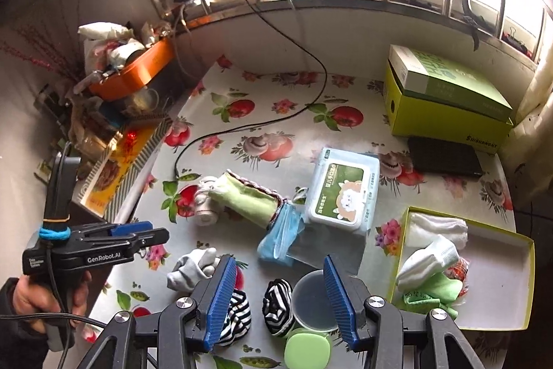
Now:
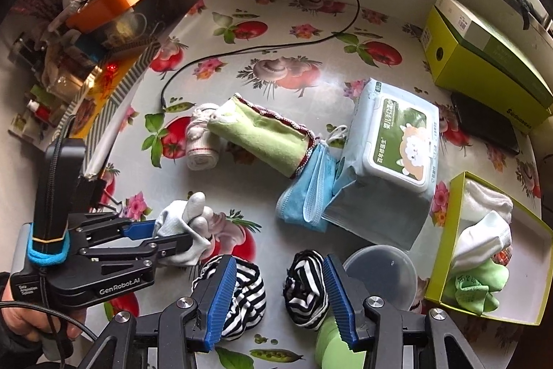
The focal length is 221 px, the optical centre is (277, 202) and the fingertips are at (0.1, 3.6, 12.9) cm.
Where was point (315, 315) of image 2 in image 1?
[284, 325]
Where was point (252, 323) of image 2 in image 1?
[240, 334]
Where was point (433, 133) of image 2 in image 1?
[370, 183]
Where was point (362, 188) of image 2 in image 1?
[311, 232]
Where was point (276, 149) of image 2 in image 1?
[254, 209]
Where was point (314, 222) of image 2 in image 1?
[281, 259]
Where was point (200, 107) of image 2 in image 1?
[203, 179]
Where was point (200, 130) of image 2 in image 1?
[204, 197]
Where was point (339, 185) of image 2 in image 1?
[298, 232]
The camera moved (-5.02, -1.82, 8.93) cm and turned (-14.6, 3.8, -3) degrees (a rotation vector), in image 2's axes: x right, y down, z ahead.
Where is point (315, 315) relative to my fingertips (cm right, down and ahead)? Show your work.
Same point in image 1: (284, 325)
Lens distortion: too large to triangulate
Depth by eye: about 18.2 cm
Right of the camera: about 3.5 cm
Down from the camera: about 10.3 cm
Offset = (right, down, depth) - fingertips = (3.5, 10.3, 18.2) - (0.1, 3.6, 12.9) = (3.4, 6.7, 5.3) cm
Would closing now pinch that exact spot? no
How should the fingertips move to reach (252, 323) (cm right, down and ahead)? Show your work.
Same point in image 1: (240, 334)
Lens distortion: too large to triangulate
Depth by eye: about 20.0 cm
Right of the camera: about -2.6 cm
Down from the camera: about 12.3 cm
Offset = (right, down, depth) - fingertips = (-2.6, 12.3, 20.0) - (0.1, 3.6, 12.9) = (-2.7, 8.7, 7.1) cm
Would closing now pinch that exact spot? no
